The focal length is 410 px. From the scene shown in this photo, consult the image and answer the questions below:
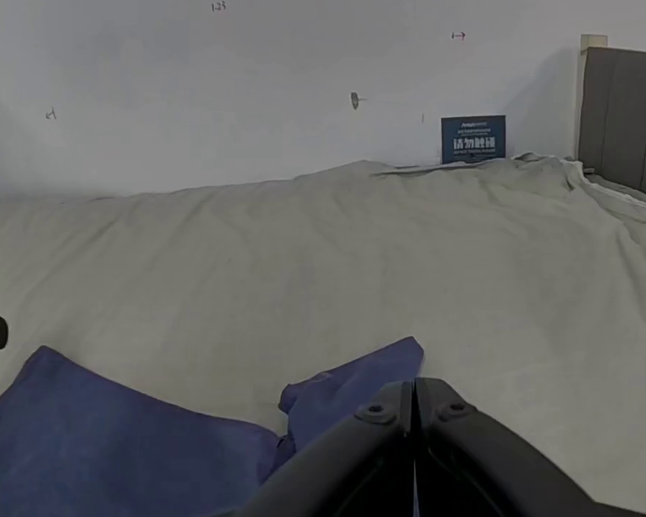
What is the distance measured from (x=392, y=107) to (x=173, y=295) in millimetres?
703

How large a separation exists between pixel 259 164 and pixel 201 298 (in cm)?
60.0

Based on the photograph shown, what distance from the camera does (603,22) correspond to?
77.1 cm

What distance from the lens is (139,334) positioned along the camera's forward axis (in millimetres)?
524

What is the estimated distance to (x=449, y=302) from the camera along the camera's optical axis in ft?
1.591

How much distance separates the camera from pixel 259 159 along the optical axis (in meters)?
1.090

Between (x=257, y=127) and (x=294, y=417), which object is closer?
(x=294, y=417)

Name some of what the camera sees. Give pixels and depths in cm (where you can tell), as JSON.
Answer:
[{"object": "raised sleeve", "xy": [367, 363], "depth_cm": 40.5}, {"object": "shirt", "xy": [66, 460]}]

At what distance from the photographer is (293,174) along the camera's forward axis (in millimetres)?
1100

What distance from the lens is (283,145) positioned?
41.87 inches

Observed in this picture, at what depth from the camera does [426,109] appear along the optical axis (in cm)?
97.2

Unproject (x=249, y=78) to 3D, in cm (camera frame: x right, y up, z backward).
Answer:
(-20.7, 45.2, -98.8)

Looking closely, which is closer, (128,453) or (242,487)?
(242,487)

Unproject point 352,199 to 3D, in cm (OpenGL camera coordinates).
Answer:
(6.0, 12.0, -83.3)

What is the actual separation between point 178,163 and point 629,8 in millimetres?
1344

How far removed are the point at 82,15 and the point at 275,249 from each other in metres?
0.960

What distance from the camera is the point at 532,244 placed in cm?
55.3

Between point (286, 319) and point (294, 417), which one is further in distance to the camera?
point (286, 319)
